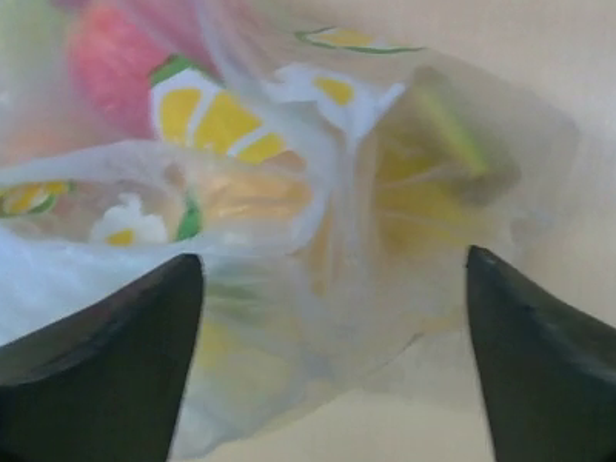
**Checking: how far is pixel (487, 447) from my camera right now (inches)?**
About 11.5 in.

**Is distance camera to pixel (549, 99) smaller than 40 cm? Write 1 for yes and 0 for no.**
1

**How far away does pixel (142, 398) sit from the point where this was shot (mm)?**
111 mm.

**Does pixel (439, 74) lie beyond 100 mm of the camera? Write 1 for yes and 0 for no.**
1

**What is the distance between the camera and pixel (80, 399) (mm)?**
I'd say 87 mm.

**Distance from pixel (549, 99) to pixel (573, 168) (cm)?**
3.3 cm

